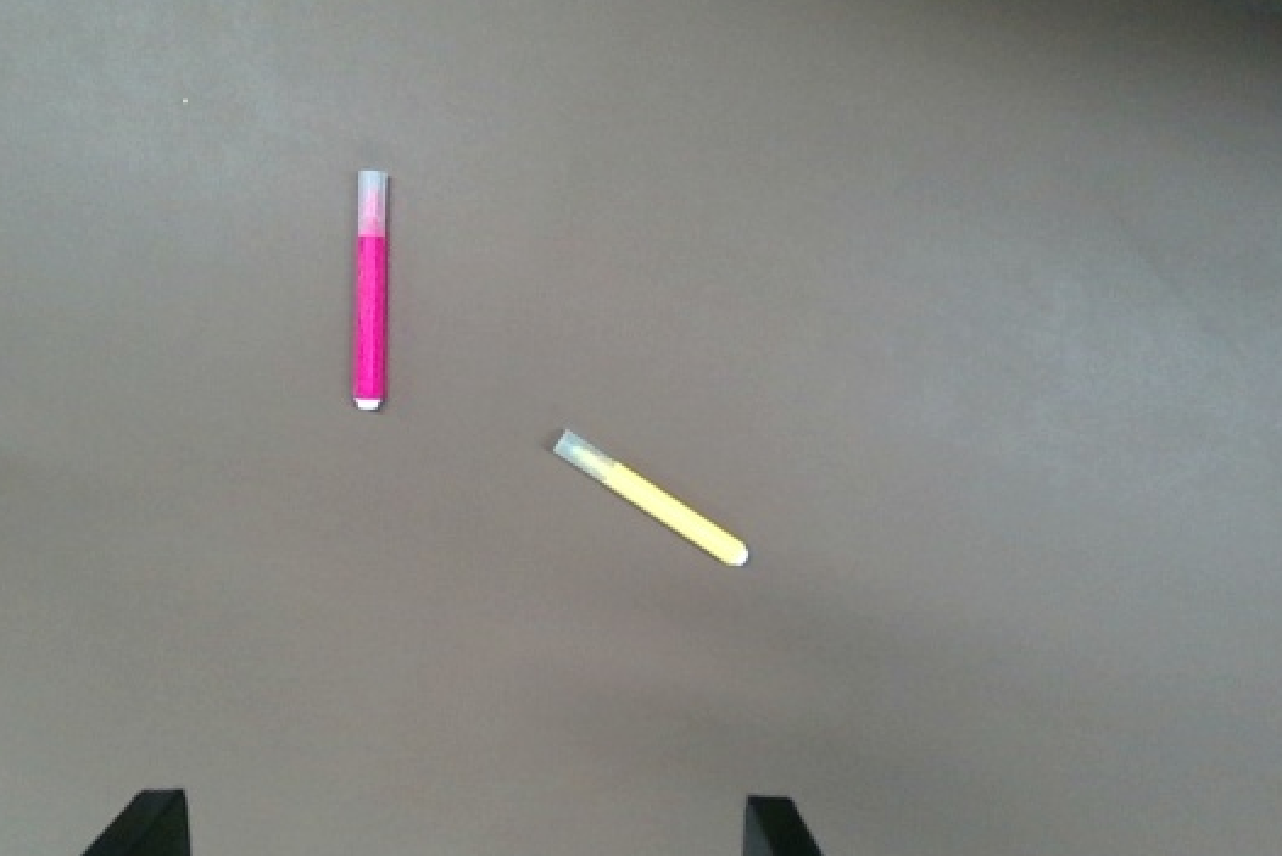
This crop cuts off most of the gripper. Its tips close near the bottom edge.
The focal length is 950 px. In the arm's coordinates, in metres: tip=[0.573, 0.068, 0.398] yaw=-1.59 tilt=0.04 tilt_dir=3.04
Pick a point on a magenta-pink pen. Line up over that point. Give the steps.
Magenta-pink pen: at (374, 181)
Going straight down, the gripper lands at: (516, 475)
Offset right in the picture ~ -0.078 m
Offset up in the picture ~ 0.169 m
Picture right, in the arm's axes = (cos(yaw), sin(yaw)) = (cos(-1.59), sin(-1.59)) = (-0.019, -1.000)
Picture up, in the arm's axes = (-sin(yaw), cos(yaw)) = (1.000, -0.019)
Move = offset right * picture right + offset up * picture up = -0.078 * (-0.019, -1.000) + 0.169 * (1.000, -0.019) = (0.170, 0.075) m
Goal = tip + move = (0.573, 0.068) + (0.170, 0.075) = (0.743, 0.143) m
Distance to move = sqrt(0.170**2 + 0.075**2) = 0.186 m
Lined up before the move (within 0.02 m)? 0.186 >= 0.02, so no
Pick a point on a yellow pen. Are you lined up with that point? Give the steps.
Yellow pen: at (573, 449)
Going straight down, the gripper lands at: (516, 475)
Offset right in the picture ~ 0.034 m
Offset up in the picture ~ 0.016 m
Picture right, in the arm's axes = (cos(yaw), sin(yaw)) = (cos(-1.59), sin(-1.59)) = (-0.019, -1.000)
Picture up, in the arm's axes = (-sin(yaw), cos(yaw)) = (1.000, -0.019)
Move = offset right * picture right + offset up * picture up = 0.034 * (-0.019, -1.000) + 0.016 * (1.000, -0.019) = (0.015, -0.034) m
Goal = tip + move = (0.573, 0.068) + (0.015, -0.034) = (0.588, 0.034) m
Distance to move = sqrt(0.015**2 + (-0.034)**2) = 0.037 m
Lined up (within 0.02 m)? 0.037 >= 0.02, so no
